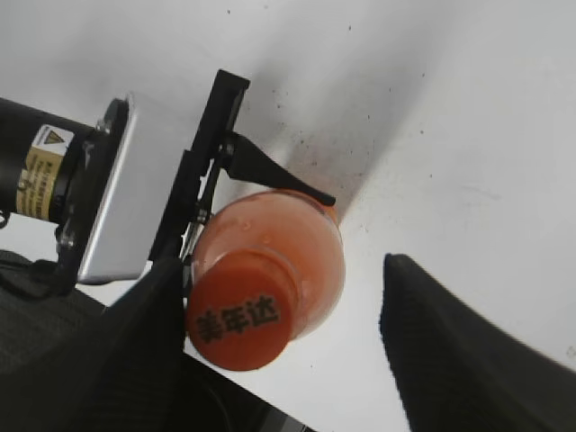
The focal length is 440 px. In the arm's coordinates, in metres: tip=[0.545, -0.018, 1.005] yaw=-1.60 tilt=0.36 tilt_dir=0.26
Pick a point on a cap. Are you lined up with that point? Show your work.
Cap: pixel (238, 315)
Spot straight below the gripper: (285, 292)
Gap right in the picture ~ -0.011 m
Gap up in the picture ~ -0.002 m
Picture right, in the arm's axes = (cos(yaw), sin(yaw)) = (cos(-1.60), sin(-1.60)) = (-0.029, -1.000)
Picture up, in the arm's axes = (-sin(yaw), cos(yaw)) = (1.000, -0.029)
Move = gap right * picture right + gap up * picture up = -0.011 * (-0.029, -1.000) + (-0.002) * (1.000, -0.029) = (-0.002, 0.011) m
Goal = tip + move = (0.545, -0.018) + (-0.002, 0.011) = (0.543, -0.007) m
Distance to move = sqrt((-0.002)**2 + 0.011**2) = 0.011 m
Lined up (within 0.02 m)? 0.011 < 0.02, so yes
